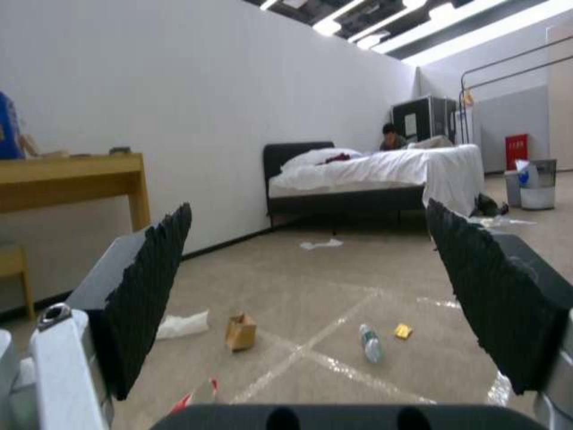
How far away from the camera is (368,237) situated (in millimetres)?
2676

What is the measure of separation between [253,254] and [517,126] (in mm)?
5663

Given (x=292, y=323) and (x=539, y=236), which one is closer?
(x=292, y=323)

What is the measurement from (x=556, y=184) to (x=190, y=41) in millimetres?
4569

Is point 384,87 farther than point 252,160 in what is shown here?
Yes

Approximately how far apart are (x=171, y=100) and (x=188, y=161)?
465 millimetres

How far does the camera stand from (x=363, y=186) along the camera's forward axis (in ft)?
8.787

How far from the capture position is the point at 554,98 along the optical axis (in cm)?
505.5

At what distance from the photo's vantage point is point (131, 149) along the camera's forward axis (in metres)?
2.570

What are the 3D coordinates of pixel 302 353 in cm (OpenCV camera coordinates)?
(5.8, 40.1, 112.5)

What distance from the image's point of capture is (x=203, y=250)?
118.31 inches

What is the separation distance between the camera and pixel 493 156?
19.091ft

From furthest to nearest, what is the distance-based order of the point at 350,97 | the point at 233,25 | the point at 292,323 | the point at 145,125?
the point at 350,97 > the point at 233,25 > the point at 145,125 > the point at 292,323

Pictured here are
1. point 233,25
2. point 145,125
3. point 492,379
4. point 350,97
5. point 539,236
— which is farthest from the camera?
point 350,97

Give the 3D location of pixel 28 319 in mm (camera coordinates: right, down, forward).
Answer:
(-1746, 521, 1946)

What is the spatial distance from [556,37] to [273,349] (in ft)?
21.774

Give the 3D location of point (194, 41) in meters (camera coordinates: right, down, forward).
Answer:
(-0.972, -1.369, 3.013)

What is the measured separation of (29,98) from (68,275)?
1020 mm

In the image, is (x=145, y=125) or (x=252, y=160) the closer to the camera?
(x=145, y=125)

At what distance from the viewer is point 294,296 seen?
1667 mm

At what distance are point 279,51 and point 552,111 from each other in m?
4.951

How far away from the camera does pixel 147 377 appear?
112.3 centimetres

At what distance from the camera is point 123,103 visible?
8.330ft
